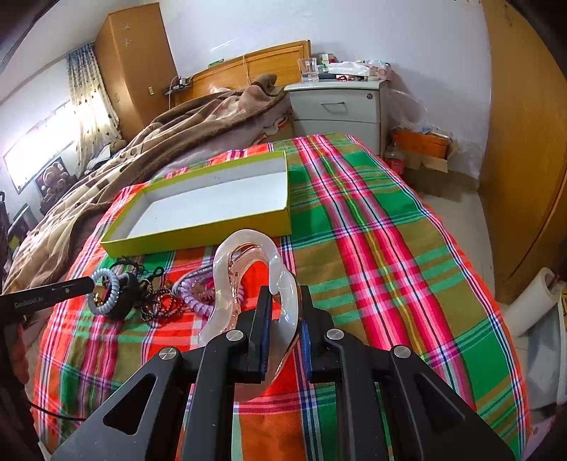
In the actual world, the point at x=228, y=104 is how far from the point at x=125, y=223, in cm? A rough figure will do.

My estimate is 97 centimetres.

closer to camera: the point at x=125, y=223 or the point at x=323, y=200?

Closer: the point at x=323, y=200

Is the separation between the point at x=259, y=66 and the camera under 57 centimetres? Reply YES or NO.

NO

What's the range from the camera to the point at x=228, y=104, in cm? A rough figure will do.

The depth is 98 centimetres.

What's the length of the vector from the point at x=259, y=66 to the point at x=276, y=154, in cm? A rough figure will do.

roughly 126 centimetres

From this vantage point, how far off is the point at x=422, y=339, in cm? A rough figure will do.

Depth: 12 centimetres.

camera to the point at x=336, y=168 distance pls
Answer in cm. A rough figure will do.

Its depth is about 30 centimetres.

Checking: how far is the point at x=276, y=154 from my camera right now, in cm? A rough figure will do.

About 31 centimetres.

